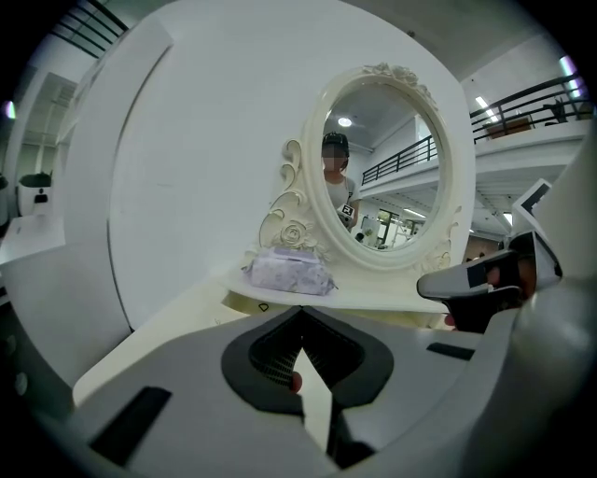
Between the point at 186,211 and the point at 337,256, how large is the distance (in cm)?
47.0

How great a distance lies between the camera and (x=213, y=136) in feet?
1.064

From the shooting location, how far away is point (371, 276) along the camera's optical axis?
372 mm

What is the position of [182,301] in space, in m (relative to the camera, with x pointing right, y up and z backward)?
(-0.268, -0.145, -0.251)

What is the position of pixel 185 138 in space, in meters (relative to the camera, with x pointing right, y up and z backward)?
(-0.368, 0.320, -0.322)

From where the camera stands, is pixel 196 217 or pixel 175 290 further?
pixel 175 290

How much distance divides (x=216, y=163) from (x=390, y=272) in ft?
1.953

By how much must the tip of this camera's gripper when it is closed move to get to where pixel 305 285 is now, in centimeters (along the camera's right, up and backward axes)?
(0.3, -3.6, -14.6)

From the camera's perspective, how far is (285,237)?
33.1cm

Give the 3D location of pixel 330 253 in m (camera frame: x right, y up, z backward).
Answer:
(0.081, -0.041, -0.362)

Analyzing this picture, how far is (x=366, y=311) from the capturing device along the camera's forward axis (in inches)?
14.92

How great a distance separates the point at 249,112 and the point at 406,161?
540.7cm

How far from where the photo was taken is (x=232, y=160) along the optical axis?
1.123ft

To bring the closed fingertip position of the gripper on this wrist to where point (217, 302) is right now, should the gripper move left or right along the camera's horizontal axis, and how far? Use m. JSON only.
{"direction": "left", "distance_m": 0.144}

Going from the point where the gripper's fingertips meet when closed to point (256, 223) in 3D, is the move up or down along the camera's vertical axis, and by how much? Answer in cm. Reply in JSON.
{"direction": "up", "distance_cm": 9.2}

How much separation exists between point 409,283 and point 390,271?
0.345 ft

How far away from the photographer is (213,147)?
13.06 inches

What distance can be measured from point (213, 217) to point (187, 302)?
23.6 centimetres

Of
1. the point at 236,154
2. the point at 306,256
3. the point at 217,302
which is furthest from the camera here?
the point at 236,154

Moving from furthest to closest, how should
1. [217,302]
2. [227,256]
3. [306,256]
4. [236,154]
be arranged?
[227,256], [236,154], [306,256], [217,302]

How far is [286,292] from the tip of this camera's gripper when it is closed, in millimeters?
156

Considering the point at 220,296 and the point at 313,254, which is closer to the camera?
the point at 220,296

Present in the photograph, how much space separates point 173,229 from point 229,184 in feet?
0.813

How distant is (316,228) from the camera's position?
0.348 meters

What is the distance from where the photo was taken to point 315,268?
0.252 meters

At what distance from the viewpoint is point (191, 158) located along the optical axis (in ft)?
1.103

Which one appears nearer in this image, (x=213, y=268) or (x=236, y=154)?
(x=236, y=154)
